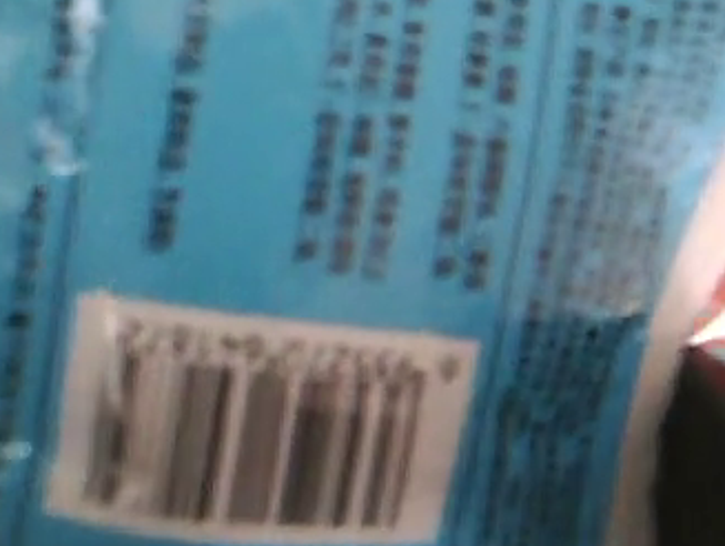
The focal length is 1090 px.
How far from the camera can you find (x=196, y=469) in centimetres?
8.4

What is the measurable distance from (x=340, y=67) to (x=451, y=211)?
1.5 centimetres

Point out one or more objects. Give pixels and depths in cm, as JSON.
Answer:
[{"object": "blue bag", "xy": [366, 89], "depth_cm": 8.2}]

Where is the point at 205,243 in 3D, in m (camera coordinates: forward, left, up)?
(0.080, 0.012, 0.002)

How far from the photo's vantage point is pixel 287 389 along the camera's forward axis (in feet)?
0.278

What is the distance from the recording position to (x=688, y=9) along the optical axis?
0.090m

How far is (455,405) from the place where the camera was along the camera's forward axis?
91 millimetres

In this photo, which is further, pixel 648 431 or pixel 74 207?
pixel 648 431

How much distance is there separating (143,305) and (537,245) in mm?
32

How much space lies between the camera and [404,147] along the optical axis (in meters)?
0.084

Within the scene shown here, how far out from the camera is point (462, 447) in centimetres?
9.3

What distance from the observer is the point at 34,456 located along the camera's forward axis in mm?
79

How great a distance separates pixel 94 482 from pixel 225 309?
16mm

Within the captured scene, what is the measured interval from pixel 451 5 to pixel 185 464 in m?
0.040

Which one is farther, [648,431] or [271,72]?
[648,431]

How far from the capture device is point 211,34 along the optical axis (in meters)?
0.078

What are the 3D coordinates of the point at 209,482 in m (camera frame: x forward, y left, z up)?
(0.084, 0.012, -0.016)
